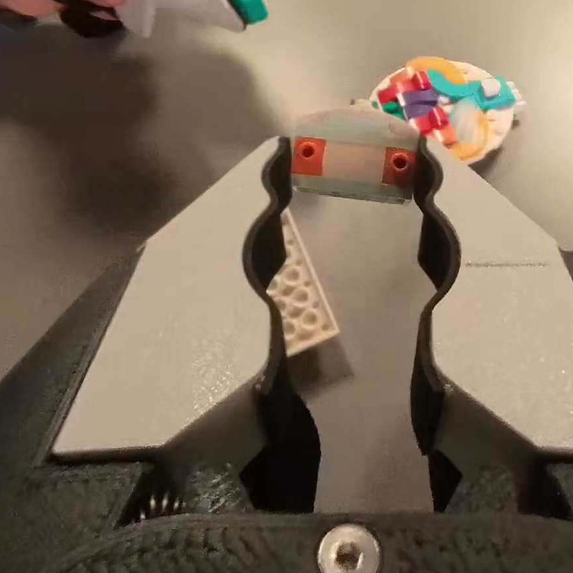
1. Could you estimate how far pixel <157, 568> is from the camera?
Around 5.7 centimetres
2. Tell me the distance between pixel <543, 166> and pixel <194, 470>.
Around 19.2 centimetres
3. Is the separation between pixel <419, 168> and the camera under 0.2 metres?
Yes
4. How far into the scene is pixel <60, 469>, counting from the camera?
Around 7.1 centimetres
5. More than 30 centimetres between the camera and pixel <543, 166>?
No
